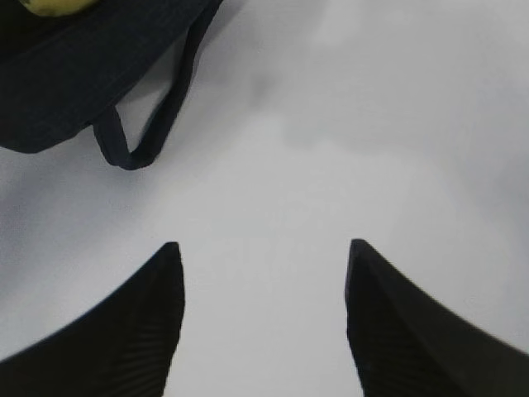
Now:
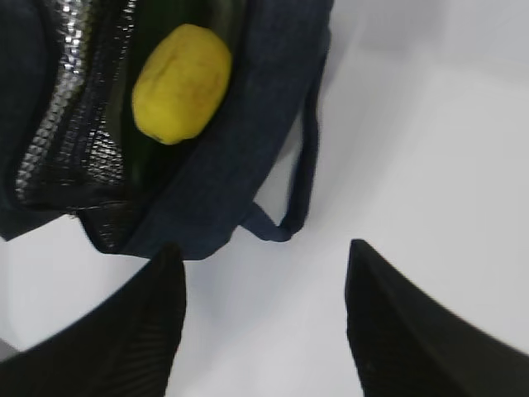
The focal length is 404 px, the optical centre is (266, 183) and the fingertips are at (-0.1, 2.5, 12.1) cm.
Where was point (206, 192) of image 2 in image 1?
[67, 73]
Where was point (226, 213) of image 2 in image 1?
[81, 102]
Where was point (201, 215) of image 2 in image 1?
[52, 98]
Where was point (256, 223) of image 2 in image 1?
[109, 134]
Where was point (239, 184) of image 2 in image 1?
[104, 77]
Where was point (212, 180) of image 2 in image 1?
[74, 65]
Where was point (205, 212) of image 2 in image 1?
[58, 96]
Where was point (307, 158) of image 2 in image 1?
[173, 99]
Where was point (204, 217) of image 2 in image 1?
[57, 97]
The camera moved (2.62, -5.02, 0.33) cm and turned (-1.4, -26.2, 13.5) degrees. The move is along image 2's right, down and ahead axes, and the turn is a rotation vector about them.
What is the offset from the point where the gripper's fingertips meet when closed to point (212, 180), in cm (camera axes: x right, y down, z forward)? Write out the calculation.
Match in image 1: (74, 65)
Lens distortion: small
Corrected for the turn = (74, 65) rotated by (1.4, 26.2, -13.5) degrees = (249, 90)
Parallax in y = 90 - 180 = -90 px
Pixels from centre = 90 - 183 = -93 px
Depth = (focal length × move down - pixels from centre × move ahead) / parallax = (404 × (-5.02) - (-93) × 0.33) / (-90) = (-2028.08 - (-30.69)) / (-90) = -1997.39 / (-90) = 22.2 cm
Right of the camera = (x - centre x) × depth / focal length = (212 - 266) × 22.2 / 404 = -3.0 cm
Down from the camera = (y - centre y) × depth / focal length = (180 - 183) × 22.2 / 404 = -0.2 cm
From the fingertips = (right, down, depth) - fingertips = (-3.0, -0.2, 22.2) - (-0.1, 2.5, 12.1) = (-2.9, -2.7, 10.1) cm
Between the fingers? no
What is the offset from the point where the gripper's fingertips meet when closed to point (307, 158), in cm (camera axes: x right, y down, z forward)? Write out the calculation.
Match in image 1: (173, 99)
Lens distortion: small
Corrected for the turn = (173, 99) rotated by (1.4, 26.2, -13.5) degrees = (341, 91)
Parallax in y = 91 - 158 = -67 px
Pixels from centre = 91 - 183 = -92 px
Depth = (focal length × move down - pixels from centre × move ahead) / parallax = (404 × (-5.02) - (-92) × 0.33) / (-67) = (-2028.08 - (-30.36)) / (-67) = -1997.72 / (-67) = 29.8 cm
Right of the camera = (x - centre x) × depth / focal length = (307 - 266) × 29.8 / 404 = 3.0 cm
Down from the camera = (y - centre y) × depth / focal length = (158 - 183) × 29.8 / 404 = -1.8 cm
From the fingertips = (right, down, depth) - fingertips = (3.0, -1.8, 29.8) - (-0.1, 2.5, 12.1) = (3.1, -4.3, 17.7) cm
Between the fingers? no
